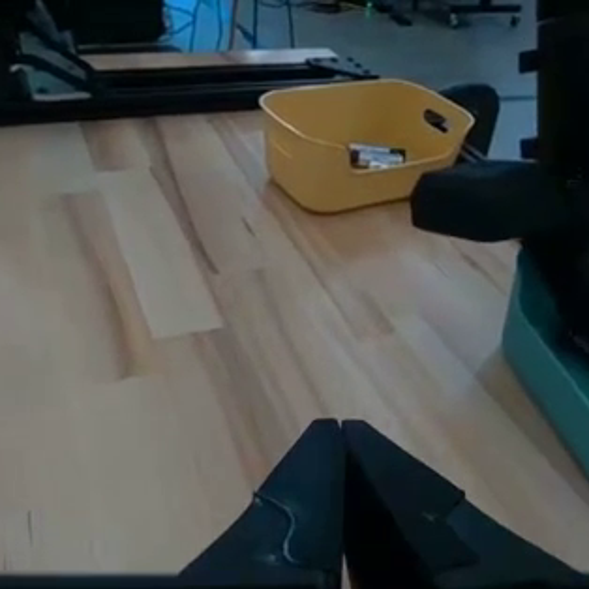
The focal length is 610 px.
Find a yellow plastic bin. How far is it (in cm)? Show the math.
Pixel: (389, 113)
Opposite edges: (265, 154), (463, 135)
Size in pixels = sqrt((463 - 265)^2 + (154 - 135)^2) = 199 px
Physical size: about 16.0 cm
Distance = focal length * physical size / size in pixels = 610 * 16.0 / 199 = 49.0 cm
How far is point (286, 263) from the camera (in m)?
0.404
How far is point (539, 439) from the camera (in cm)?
30.5
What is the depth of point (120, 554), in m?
0.241
